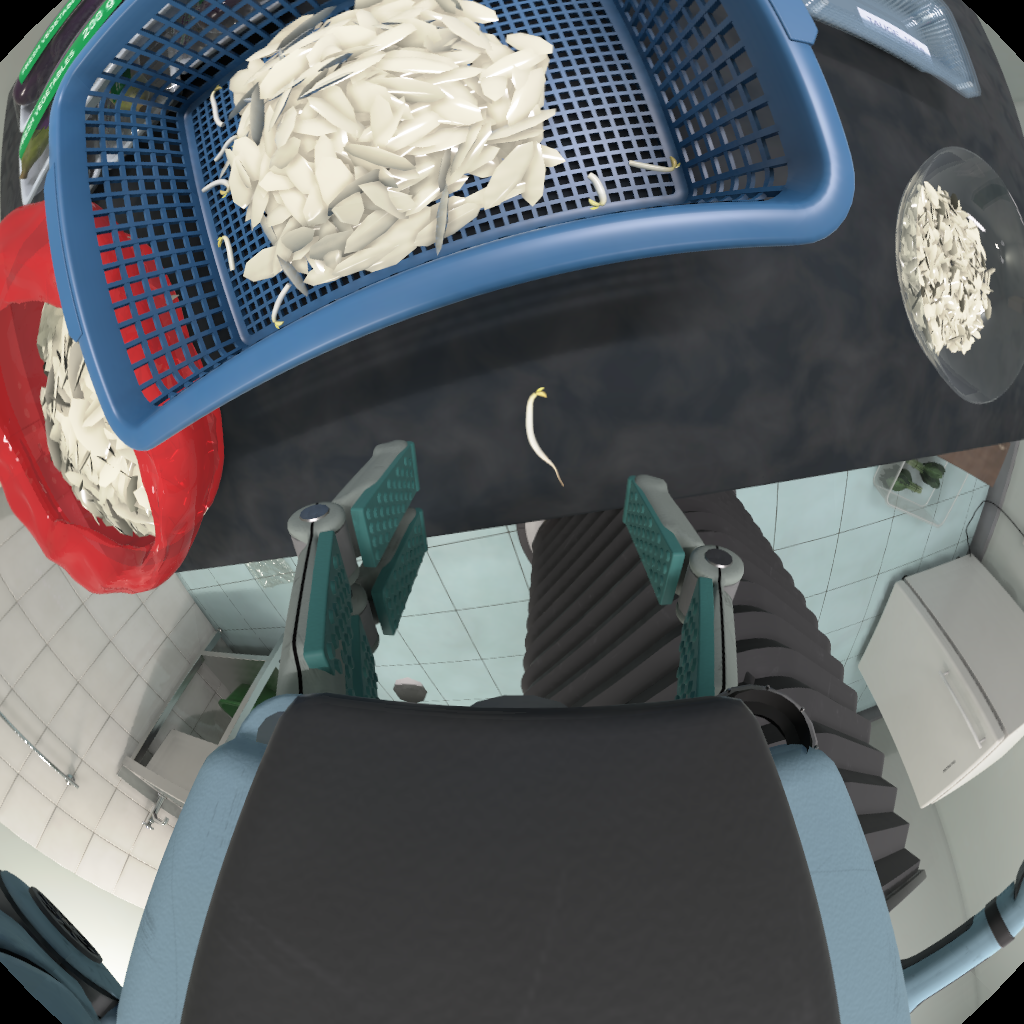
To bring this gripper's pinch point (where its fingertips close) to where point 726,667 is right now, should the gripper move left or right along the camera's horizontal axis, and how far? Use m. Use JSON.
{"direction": "right", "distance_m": 0.037}

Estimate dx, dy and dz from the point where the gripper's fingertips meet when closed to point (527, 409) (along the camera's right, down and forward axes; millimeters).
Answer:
(6, -63, 107)

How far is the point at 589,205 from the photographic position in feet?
0.581

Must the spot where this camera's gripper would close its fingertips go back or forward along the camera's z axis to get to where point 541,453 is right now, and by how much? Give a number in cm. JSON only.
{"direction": "forward", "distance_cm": 12.1}

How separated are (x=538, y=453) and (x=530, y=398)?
0.116 feet

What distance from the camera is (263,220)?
0.581ft

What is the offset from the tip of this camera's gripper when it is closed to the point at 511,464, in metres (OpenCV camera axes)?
(-0.004, -0.033, 0.130)

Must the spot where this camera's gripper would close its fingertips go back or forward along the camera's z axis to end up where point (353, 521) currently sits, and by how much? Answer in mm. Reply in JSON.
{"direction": "back", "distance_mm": 37}

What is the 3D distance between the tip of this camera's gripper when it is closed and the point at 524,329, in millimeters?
136

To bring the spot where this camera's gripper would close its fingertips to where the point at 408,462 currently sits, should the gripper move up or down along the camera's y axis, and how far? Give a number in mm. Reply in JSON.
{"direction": "up", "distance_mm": 18}

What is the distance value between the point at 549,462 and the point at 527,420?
3.1cm

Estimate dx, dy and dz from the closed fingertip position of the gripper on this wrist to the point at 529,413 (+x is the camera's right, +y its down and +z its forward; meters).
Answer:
(0.007, -0.061, 0.107)

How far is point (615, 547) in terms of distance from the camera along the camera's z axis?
21.39 inches

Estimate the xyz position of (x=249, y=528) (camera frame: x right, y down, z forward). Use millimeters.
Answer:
(-235, 15, 316)

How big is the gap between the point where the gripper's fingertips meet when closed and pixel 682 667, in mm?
69

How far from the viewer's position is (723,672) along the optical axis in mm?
65

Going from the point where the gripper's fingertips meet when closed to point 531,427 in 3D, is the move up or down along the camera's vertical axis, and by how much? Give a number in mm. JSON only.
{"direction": "up", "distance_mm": 53}

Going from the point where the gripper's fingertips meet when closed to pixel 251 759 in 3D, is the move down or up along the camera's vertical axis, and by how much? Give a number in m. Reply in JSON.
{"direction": "down", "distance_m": 0.027}

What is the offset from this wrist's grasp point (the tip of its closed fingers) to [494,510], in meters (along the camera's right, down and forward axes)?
(-0.016, -0.003, 0.149)
